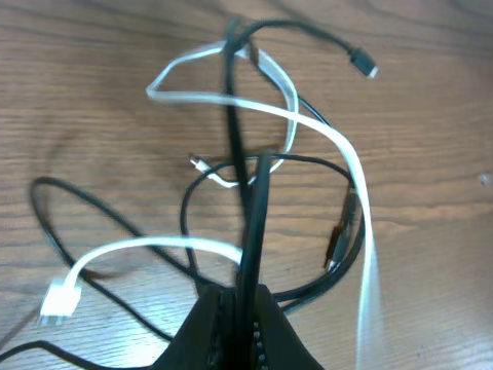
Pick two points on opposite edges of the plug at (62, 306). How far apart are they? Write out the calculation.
True span ≈ 2.3 cm
Edges: (44, 299), (73, 311)
Apparent span = √((73 - 44)² + (311 - 299)²) = 31 px
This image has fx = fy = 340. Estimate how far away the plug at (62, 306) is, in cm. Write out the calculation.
Distance from the camera = focal length · true span / apparent span = 340 · 2.3 / 31 = 25.2 cm
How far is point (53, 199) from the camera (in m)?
0.255
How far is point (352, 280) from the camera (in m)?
0.336
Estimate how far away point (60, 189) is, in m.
0.256
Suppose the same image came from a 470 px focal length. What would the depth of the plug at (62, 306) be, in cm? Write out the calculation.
Distance from the camera = focal length · true span / apparent span = 470 · 2.3 / 31 = 34.9 cm
